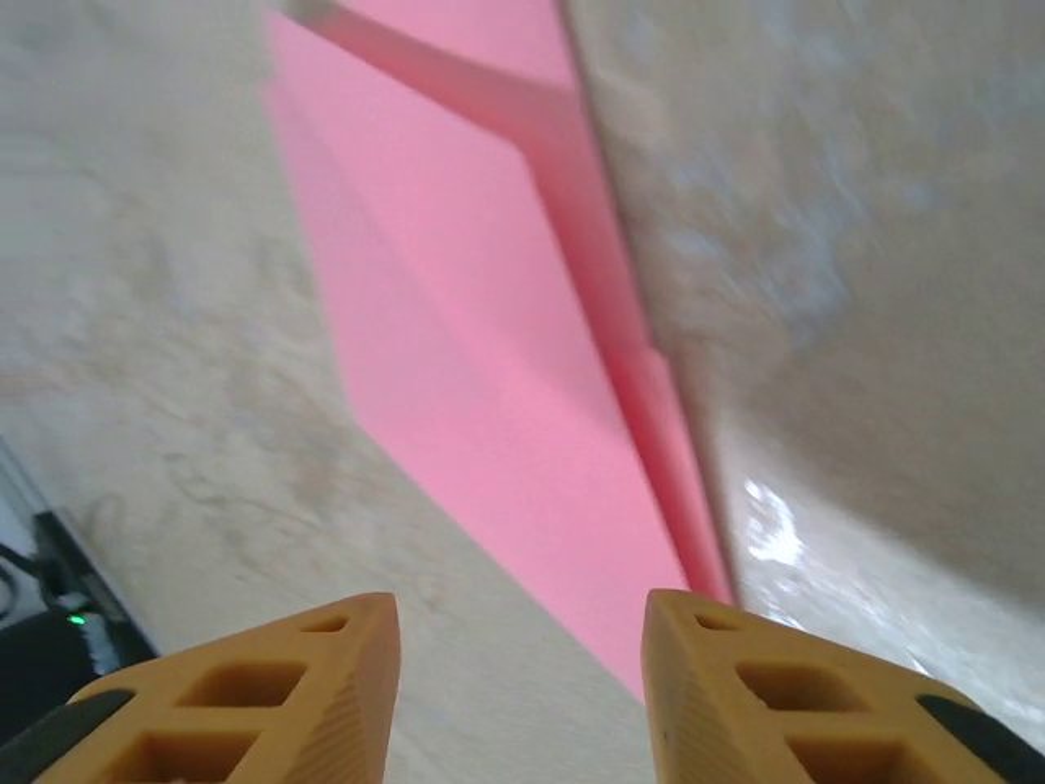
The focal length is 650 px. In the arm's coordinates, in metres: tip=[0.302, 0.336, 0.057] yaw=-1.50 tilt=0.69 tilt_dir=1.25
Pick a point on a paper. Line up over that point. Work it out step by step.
Paper: at (502, 368)
Spot straight below the gripper: (661, 518)
Error right in the picture: about -0.040 m
Error up in the picture: about 0.026 m
Picture right, in the arm's axes = (cos(yaw), sin(yaw)) = (cos(-1.50), sin(-1.50)) = (0.071, -0.997)
Picture up, in the arm's axes = (-sin(yaw), cos(yaw)) = (0.997, 0.071)
Move = error right * picture right + error up * picture up = -0.040 * (0.071, -0.997) + 0.026 * (0.997, 0.071) = (0.023, 0.042) m
Goal = tip + move = (0.302, 0.336) + (0.023, 0.042) = (0.325, 0.378) m
Length of the move = sqrt(0.023^2 + 0.042^2) = 0.048 m
Lined up already (within 0.02 m)? 0.048 >= 0.02, so no
